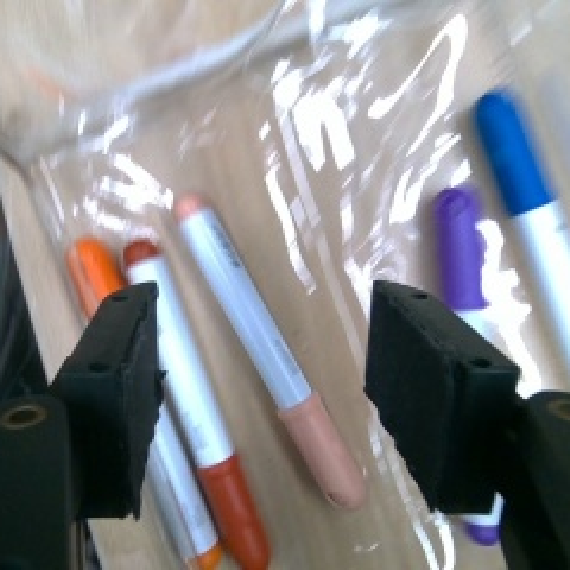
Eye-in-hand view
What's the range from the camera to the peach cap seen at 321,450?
20 cm.
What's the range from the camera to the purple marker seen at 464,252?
19 cm.
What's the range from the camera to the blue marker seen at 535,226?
19 cm.
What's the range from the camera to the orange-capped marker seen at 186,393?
19 cm.
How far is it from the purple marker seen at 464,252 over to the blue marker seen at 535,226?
3 cm.
